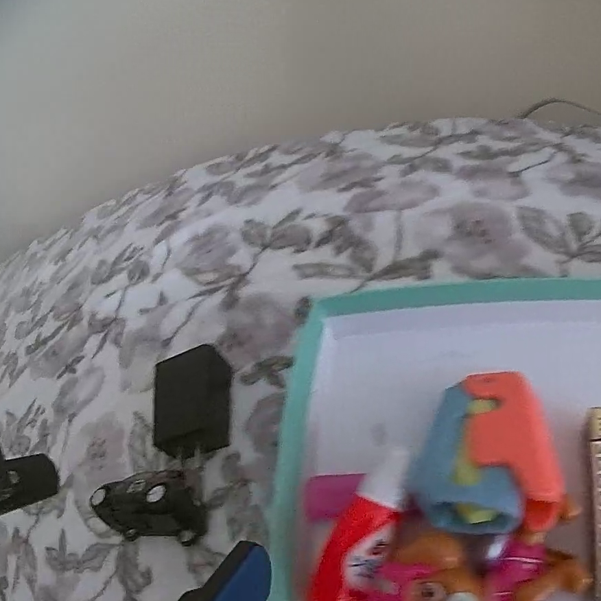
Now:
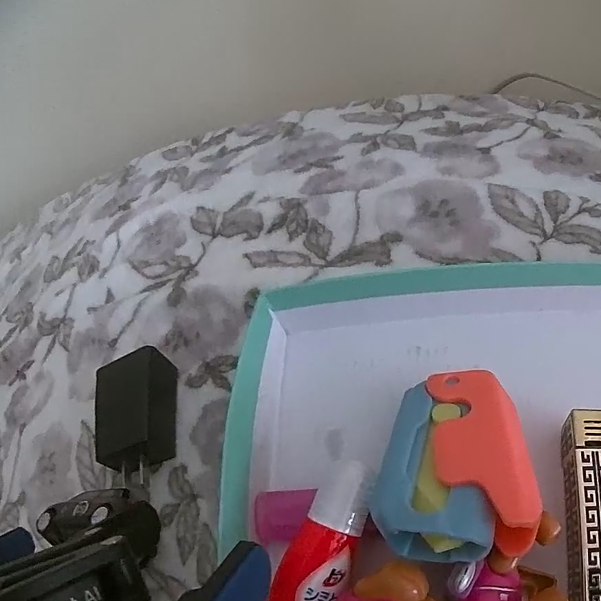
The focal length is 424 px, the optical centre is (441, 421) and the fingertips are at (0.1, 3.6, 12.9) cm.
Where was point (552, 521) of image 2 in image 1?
[572, 502]
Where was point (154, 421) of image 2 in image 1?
[210, 412]
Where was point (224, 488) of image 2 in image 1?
[278, 472]
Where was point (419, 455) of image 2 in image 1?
[456, 442]
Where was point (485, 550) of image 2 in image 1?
[514, 521]
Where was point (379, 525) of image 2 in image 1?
[420, 502]
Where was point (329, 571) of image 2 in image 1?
[374, 542]
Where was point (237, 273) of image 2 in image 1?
[288, 282]
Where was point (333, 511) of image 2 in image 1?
[379, 490]
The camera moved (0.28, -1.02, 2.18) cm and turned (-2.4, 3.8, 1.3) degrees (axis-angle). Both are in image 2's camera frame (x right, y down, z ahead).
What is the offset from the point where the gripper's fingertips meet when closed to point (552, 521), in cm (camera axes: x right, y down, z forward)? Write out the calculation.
In image 1: (572, 502)
Lens distortion: small
Without the rotation = (572, 502) rotated by (2.4, -3.8, -1.3) degrees = (543, 480)
Shift in y = 480 - 521 = -41 px
Pixels from centre = 480 - 421 = 59 px
Depth = (focal length * move down - pixels from centre * move ahead) / shift = (424 * (-1.02) - 59 * 2.18) / (-41) = (-432.48 - 128.62) / (-41) = -561.1 / (-41) = 13.7 cm
Right of the camera ~ 3.7 cm
Down from the camera ~ 3.4 cm
From the fingertips = (right, down, depth) - fingertips = (3.7, 3.4, 13.7) - (0.1, 3.6, 12.9) = (3.6, -0.2, 0.8) cm
Would the fingertips close on that exact spot? maybe
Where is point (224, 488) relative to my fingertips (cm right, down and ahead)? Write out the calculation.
In image 1: (278, 472)
Lens distortion: too large to triangulate
Depth by eye ~ 13.6 cm
Right of the camera ~ -7.8 cm
Down from the camera ~ 2.4 cm
From the fingertips = (right, down, depth) - fingertips = (-7.8, 2.4, 13.6) - (0.1, 3.6, 12.9) = (-7.9, -1.2, 0.7) cm
Would the fingertips close on that exact spot? no
